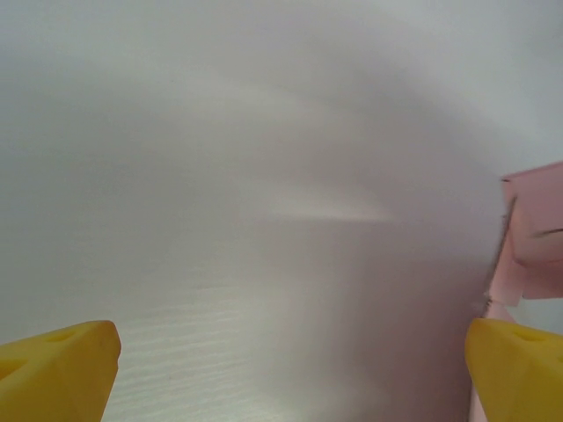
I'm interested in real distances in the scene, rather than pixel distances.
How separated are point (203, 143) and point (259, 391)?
0.390 feet

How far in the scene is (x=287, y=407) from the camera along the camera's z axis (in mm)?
165

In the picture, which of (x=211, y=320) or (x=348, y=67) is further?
(x=348, y=67)

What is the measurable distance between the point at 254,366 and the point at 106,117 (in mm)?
128

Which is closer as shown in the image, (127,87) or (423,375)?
(127,87)

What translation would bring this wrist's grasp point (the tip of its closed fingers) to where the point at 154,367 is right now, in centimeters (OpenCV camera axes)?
(-5.2, 2.8, 4.4)

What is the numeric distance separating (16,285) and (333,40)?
219 mm

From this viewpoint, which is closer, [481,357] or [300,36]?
[481,357]

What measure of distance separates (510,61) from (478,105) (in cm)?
11.9

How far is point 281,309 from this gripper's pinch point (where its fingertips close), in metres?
0.081

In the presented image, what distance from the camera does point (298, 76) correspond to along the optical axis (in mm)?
206

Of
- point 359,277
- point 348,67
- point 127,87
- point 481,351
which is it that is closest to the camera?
point 481,351

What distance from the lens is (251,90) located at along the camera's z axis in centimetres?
18.5

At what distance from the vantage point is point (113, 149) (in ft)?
0.467

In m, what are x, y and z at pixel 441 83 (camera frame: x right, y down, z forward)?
(0.140, -0.109, 0.295)

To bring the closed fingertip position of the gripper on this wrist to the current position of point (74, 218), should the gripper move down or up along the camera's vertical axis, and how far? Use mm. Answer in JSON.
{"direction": "up", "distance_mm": 32}

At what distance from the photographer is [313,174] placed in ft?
0.653

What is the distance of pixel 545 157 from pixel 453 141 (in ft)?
0.642

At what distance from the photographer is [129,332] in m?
0.134

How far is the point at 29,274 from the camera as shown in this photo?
12.0 centimetres

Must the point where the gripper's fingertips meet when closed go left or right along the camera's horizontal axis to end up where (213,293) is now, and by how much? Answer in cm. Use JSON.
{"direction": "left", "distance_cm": 3.1}

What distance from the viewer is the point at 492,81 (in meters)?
0.352

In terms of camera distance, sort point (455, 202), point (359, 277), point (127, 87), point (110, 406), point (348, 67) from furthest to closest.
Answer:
1. point (455, 202)
2. point (348, 67)
3. point (359, 277)
4. point (127, 87)
5. point (110, 406)

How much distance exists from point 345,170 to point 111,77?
0.135 m

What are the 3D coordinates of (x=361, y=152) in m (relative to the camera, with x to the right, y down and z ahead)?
(0.054, -0.038, 0.225)

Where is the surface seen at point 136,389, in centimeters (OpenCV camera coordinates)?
(-5.5, 6.9, 13.2)

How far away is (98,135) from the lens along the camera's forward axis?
140 mm
